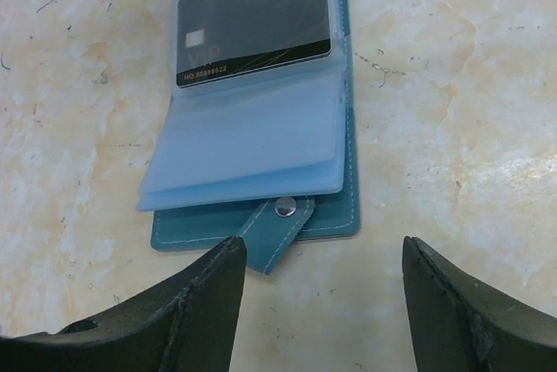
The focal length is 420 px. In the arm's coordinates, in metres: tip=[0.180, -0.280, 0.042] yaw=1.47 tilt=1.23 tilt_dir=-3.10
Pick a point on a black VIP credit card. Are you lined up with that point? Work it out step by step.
Black VIP credit card: pixel (253, 22)
Going straight down, the gripper lands at: (350, 264)
Offset right in the image ≈ -0.041 m
Offset up in the image ≈ 0.121 m
Image right, in the arm's axes = (cos(yaw), sin(yaw)) = (cos(1.47), sin(1.47)) = (0.101, 0.995)
Image up, in the arm's axes = (-sin(yaw), cos(yaw)) = (-0.995, 0.101)
Move = offset right × image right + offset up × image up = -0.041 × (0.101, 0.995) + 0.121 × (-0.995, 0.101) = (-0.125, -0.029) m
Goal = tip + move = (0.180, -0.280) + (-0.125, -0.029) = (0.055, -0.309) m
Length of the move = √((-0.125)² + (-0.029)²) = 0.128 m
Lined up (within 0.02 m)? 0.128 ≥ 0.02, so no
